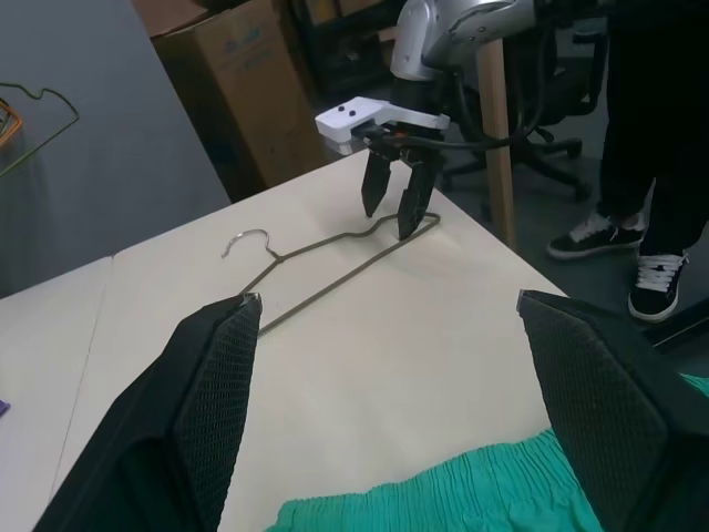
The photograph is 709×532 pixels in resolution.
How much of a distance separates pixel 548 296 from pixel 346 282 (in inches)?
10.92

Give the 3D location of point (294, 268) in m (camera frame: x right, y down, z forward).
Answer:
(-0.056, 0.001, 0.409)

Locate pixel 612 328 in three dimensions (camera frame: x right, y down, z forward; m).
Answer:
(0.045, 0.011, 0.075)

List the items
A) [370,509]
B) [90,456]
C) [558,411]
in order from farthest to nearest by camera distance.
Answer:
[370,509] → [558,411] → [90,456]

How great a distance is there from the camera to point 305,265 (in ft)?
1.335

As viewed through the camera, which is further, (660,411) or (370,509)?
(370,509)

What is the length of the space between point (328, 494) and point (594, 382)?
188 mm

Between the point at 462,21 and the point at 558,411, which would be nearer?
the point at 558,411

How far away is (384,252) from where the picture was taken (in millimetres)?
386

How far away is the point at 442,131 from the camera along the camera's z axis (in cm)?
36.7

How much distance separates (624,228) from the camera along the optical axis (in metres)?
1.296

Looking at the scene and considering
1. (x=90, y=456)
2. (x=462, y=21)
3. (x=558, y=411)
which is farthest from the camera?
(x=462, y=21)

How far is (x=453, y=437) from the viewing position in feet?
0.747

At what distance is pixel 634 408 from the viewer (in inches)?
2.49

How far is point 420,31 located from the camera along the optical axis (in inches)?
13.45

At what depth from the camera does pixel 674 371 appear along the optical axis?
64 mm

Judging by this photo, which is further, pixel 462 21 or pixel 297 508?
pixel 462 21

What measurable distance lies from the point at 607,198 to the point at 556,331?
1365mm

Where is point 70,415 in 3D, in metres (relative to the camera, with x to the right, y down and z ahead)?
(-0.228, 0.119, 0.346)

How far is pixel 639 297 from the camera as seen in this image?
1.155 m

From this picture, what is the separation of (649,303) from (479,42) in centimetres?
108.7

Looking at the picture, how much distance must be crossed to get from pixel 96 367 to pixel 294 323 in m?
0.191

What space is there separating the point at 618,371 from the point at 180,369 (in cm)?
6.8
